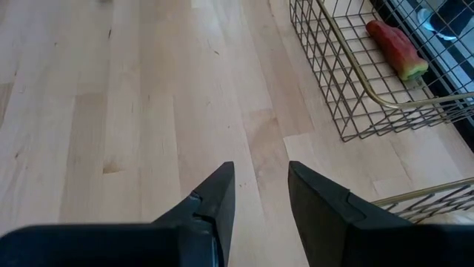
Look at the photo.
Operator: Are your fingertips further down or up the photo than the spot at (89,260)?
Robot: Up.
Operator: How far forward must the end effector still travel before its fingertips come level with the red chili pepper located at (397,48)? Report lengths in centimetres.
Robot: 28.2 centimetres.
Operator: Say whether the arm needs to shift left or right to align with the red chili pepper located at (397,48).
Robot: Right.
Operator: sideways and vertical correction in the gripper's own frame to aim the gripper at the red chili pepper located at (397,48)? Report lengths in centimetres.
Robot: Right by 22.8 centimetres and up by 4.8 centimetres.
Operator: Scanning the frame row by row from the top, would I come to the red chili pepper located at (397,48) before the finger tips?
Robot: Yes.
